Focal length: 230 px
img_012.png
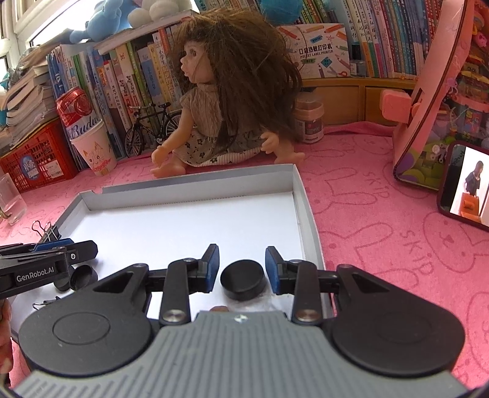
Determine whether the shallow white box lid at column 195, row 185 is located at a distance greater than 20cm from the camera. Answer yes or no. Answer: Yes.
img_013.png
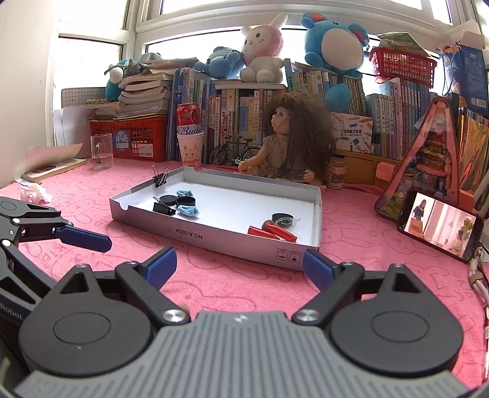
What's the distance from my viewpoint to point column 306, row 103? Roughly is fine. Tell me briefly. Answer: The camera is separated from point column 306, row 103 by 45cm.
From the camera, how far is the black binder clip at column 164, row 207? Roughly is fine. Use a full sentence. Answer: The distance between the lens and the black binder clip at column 164, row 207 is 34cm.
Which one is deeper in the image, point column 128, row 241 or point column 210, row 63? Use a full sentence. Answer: Of point column 210, row 63 and point column 128, row 241, the more remote from the camera is point column 210, row 63.
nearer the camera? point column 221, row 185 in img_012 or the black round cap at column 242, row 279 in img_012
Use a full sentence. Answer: Of point column 221, row 185 in img_012 and the black round cap at column 242, row 279 in img_012, the one in front from the camera's view is the black round cap at column 242, row 279 in img_012.
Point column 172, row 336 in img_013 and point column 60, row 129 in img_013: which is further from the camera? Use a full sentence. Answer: Between point column 172, row 336 in img_013 and point column 60, row 129 in img_013, the object deeper in the scene is point column 60, row 129 in img_013.
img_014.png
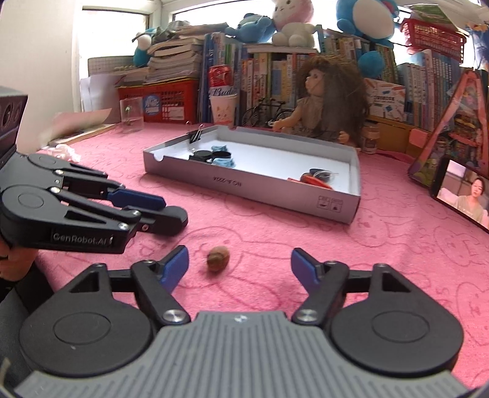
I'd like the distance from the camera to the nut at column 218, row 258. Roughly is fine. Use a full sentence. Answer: The nut at column 218, row 258 appears at a camera distance of 17cm.
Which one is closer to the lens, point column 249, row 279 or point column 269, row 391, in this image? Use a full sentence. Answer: Between point column 249, row 279 and point column 269, row 391, the one more in the foreground is point column 269, row 391.
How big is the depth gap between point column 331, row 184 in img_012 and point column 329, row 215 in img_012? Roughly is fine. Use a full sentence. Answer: Seen from the camera, point column 331, row 184 in img_012 lies further off than point column 329, row 215 in img_012 by about 4cm.
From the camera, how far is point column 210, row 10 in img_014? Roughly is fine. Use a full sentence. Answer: The distance between the lens and point column 210, row 10 in img_014 is 71cm.
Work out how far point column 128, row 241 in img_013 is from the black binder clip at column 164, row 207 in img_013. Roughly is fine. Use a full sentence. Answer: The distance separating point column 128, row 241 in img_013 and the black binder clip at column 164, row 207 in img_013 is roughly 8cm.
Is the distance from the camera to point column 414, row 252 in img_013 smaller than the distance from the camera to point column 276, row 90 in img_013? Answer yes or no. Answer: Yes.
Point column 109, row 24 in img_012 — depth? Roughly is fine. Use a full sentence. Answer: The camera sees point column 109, row 24 in img_012 at a depth of 31cm.
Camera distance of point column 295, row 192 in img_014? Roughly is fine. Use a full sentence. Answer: Point column 295, row 192 in img_014 lies at roughly 24cm from the camera.
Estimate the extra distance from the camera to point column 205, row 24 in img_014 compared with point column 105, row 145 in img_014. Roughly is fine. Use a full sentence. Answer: Point column 205, row 24 in img_014 is farther from the camera than point column 105, row 145 in img_014 by 8cm.
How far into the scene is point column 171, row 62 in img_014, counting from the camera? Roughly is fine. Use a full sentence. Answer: The distance from the camera to point column 171, row 62 in img_014 comes out to 61cm.
